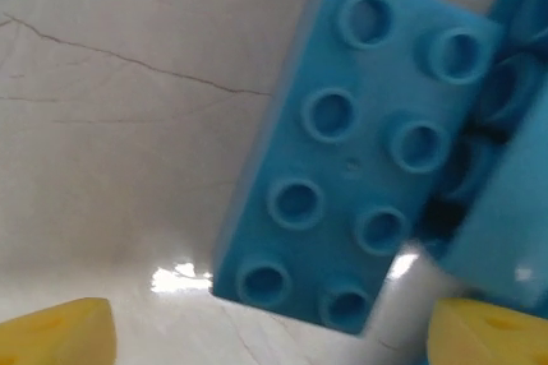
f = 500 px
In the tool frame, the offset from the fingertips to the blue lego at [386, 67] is 19 mm right, 46 mm up and 12 mm forward.
